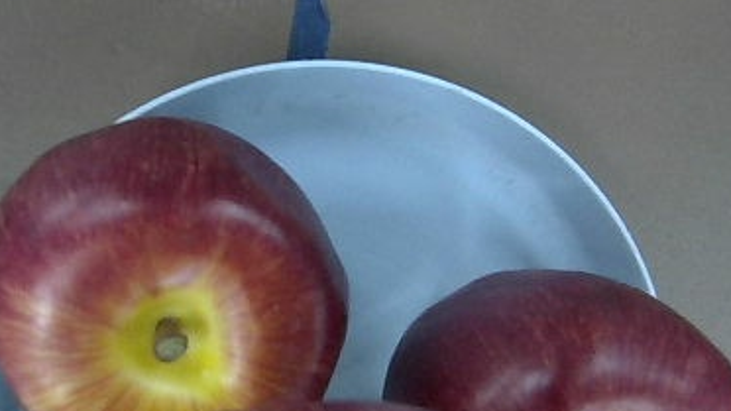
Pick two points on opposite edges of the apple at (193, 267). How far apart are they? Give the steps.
Physical size ≈ 6.8 cm
Edge pixels: (1, 367), (312, 207)
Size in the image = √((312 - 1)² + (367 - 207)²) = 350 px
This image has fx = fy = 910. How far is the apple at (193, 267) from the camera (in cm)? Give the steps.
Depth = focal length · physical size / size in the image = 910 · 6.8 / 350 = 17.7 cm
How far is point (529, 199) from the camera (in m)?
0.236
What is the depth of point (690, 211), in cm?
24.8
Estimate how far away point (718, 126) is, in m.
0.245
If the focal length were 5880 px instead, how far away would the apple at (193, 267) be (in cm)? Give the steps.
Depth = focal length · physical size / size in the image = 5880 · 6.8 / 350 = 114.2 cm
